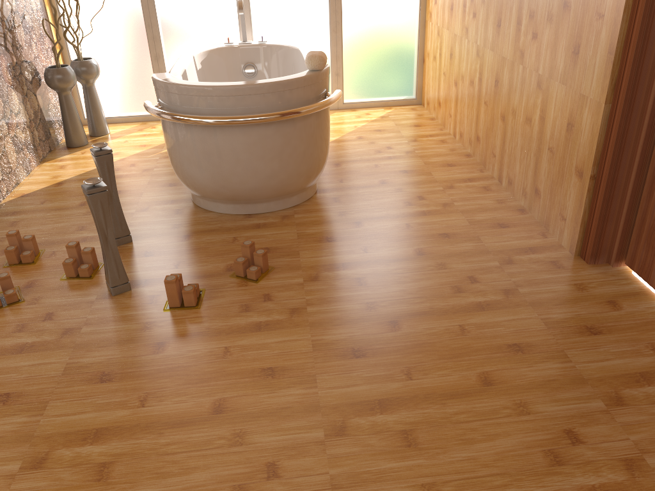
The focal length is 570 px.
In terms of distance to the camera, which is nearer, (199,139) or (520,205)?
(199,139)

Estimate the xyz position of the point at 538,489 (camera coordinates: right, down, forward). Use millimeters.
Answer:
(531, 615, 1430)

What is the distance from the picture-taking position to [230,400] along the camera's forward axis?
5.71ft

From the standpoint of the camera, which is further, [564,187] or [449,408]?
[564,187]

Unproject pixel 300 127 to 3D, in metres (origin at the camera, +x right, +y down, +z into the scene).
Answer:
(-0.13, -0.55, 2.66)

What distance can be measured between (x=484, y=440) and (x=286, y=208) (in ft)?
5.58

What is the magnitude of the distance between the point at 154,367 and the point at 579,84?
195 centimetres

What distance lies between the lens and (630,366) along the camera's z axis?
182 cm

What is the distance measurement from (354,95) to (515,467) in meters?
3.65

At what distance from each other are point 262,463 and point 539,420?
795mm

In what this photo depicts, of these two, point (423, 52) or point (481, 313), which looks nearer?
point (481, 313)

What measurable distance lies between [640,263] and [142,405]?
1.91 metres

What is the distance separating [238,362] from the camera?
1.90 meters

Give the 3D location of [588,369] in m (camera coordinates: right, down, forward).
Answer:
(0.83, 0.40, 1.81)

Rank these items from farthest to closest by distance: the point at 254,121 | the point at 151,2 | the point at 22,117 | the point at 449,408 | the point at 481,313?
the point at 151,2
the point at 22,117
the point at 254,121
the point at 481,313
the point at 449,408

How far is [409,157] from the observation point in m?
3.59

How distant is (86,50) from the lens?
4.27 metres

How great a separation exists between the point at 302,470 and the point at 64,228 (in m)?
1.96

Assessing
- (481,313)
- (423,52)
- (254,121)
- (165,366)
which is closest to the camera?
(165,366)

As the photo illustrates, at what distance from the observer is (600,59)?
83.6 inches

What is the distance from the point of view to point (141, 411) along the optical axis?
1.71 m

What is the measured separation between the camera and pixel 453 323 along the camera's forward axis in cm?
205

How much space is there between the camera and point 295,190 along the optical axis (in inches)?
114
